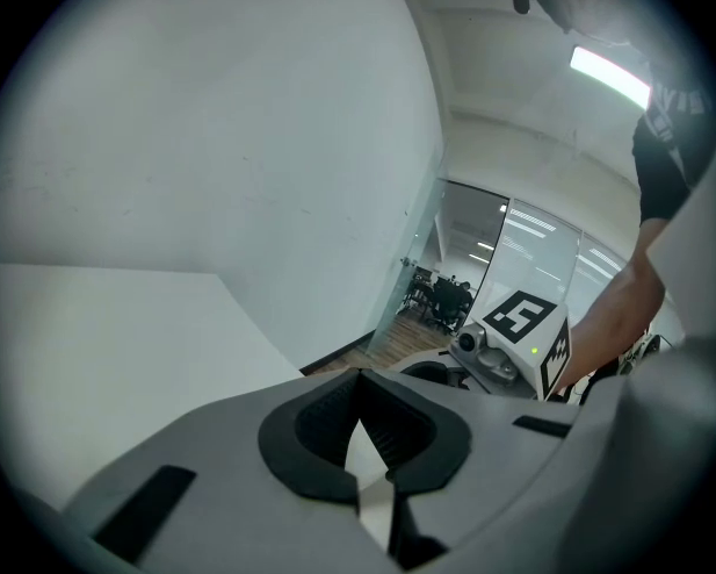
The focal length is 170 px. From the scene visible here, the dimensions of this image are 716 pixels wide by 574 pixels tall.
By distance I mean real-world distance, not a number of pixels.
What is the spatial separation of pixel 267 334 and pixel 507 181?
3016 millimetres

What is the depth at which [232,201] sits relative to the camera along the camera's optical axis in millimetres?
395

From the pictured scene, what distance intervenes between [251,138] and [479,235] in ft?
10.490

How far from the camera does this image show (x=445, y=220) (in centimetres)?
274.5

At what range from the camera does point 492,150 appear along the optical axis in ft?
5.481

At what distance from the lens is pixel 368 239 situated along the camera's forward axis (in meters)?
1.119

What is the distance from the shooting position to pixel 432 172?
1.659 m

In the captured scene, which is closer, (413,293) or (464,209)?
(464,209)

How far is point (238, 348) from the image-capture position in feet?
0.722

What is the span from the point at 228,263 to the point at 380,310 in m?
1.694

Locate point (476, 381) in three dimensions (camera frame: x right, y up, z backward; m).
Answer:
(0.109, -0.088, -0.133)

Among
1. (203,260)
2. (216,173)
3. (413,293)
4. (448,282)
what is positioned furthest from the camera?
(413,293)

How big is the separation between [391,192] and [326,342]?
1.148 m

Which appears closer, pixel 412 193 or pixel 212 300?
pixel 212 300

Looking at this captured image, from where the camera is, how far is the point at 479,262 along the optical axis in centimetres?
290.8

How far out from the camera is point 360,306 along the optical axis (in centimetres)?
144.8

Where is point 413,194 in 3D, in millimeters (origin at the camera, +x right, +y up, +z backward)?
(515, 851, -1460)

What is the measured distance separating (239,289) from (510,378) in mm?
672

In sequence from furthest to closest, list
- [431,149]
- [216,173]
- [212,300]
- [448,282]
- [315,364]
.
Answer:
1. [448,282]
2. [431,149]
3. [315,364]
4. [216,173]
5. [212,300]

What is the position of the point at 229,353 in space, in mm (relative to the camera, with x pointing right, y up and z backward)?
(-178, -93, -203)

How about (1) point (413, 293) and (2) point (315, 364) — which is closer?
(2) point (315, 364)

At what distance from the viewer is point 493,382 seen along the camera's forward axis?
121mm

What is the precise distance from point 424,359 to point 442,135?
245.4cm
